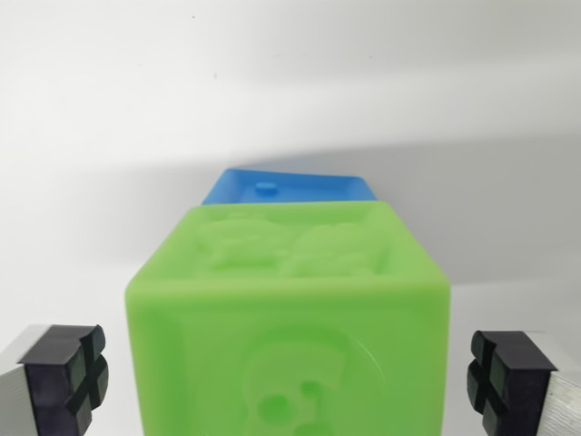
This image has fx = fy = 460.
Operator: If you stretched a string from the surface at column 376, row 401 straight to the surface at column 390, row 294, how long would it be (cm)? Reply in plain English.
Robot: About 2.1cm.
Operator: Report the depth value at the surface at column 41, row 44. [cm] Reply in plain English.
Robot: 16.0cm or so.
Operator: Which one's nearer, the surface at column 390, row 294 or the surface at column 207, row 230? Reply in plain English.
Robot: The closer one is the surface at column 390, row 294.
